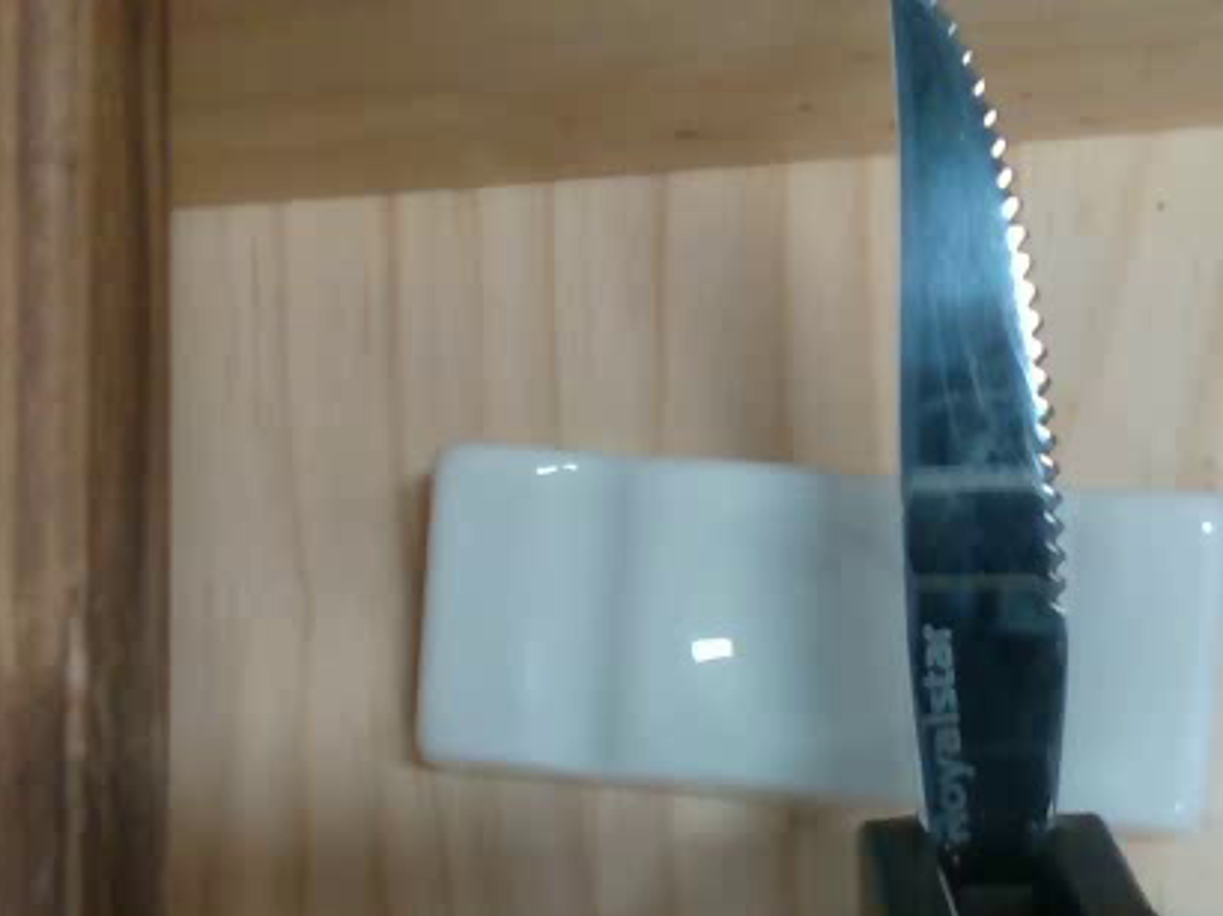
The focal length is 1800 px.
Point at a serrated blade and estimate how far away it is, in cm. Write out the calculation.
Pixel: (979, 472)
Endpoints: (902, 440), (1048, 432)
Size in pixels = √((1048 - 902)² + (440 - 432)²) = 146 px
Real size ≈ 1.4 cm
Distance = focal length · real size / size in pixels = 1800 · 1.4 / 146 = 17.3 cm
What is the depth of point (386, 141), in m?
0.246
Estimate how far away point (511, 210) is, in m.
0.260
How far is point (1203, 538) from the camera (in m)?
0.225
